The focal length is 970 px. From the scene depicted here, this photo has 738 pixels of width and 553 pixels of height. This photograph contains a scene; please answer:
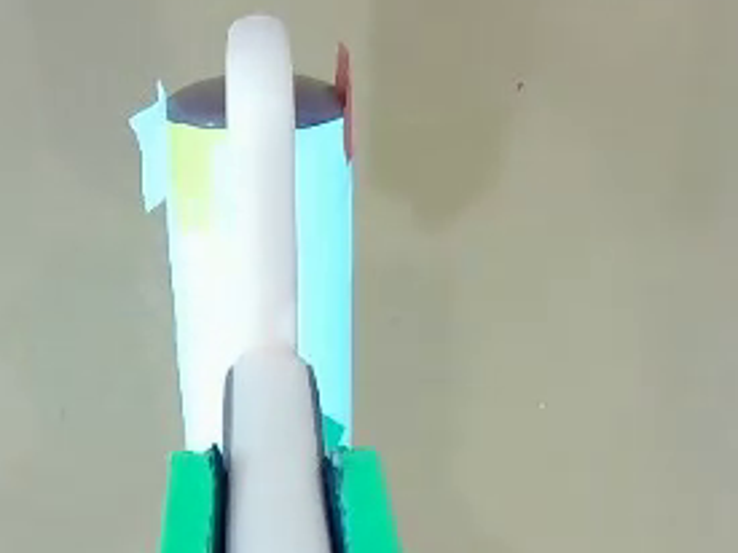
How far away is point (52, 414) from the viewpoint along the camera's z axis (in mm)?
394

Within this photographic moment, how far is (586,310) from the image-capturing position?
0.367 metres

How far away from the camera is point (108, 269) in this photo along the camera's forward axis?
372 mm

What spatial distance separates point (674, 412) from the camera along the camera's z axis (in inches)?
14.92

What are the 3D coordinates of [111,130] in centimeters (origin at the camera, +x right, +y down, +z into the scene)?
(-9.6, -5.5, 35.4)

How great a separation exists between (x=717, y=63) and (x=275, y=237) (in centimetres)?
22.5

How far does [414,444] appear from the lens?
0.389 m

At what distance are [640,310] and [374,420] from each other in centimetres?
11.3

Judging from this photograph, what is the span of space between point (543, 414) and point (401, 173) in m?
0.112

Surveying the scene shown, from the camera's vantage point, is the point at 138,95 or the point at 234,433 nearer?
the point at 234,433

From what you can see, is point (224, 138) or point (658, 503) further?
point (658, 503)

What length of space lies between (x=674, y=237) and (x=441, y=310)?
9.3 centimetres

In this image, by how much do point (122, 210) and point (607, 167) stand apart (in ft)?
0.601

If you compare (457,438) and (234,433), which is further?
(457,438)

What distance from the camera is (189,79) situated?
347mm

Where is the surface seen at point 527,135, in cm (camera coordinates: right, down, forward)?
(5.8, -5.1, 34.8)

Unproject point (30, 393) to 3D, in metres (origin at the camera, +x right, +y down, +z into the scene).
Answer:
(-0.142, 0.049, 0.391)

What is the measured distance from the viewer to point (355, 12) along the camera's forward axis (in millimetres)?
336

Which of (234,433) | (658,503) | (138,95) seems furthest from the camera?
(658,503)

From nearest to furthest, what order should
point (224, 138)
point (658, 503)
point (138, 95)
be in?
point (224, 138)
point (138, 95)
point (658, 503)

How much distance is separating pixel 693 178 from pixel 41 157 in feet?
0.810

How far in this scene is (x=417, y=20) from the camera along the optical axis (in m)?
0.336

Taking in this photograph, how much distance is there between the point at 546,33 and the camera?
0.335 meters
